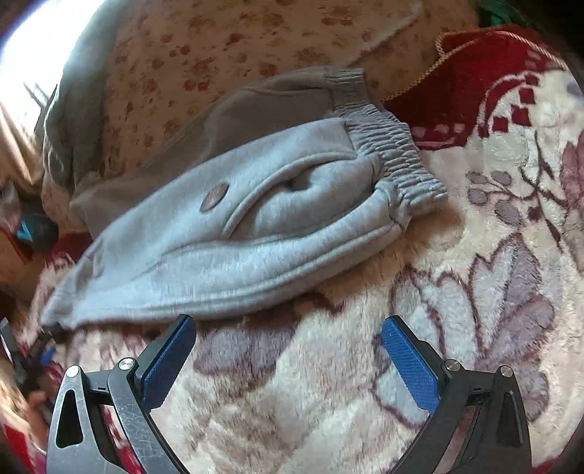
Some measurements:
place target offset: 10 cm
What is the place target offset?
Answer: 10 cm
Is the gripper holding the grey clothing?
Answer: no
Work out how far point [429, 291] is from the camera's viewpoint. Report lengths in cm.
Answer: roughly 11.2 cm
Compare the depth of the pants located at [256, 226] and the spot located at [365, 383]; which is closer to the camera?
Answer: the spot located at [365, 383]
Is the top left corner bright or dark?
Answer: bright
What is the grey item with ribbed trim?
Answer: a folded garment
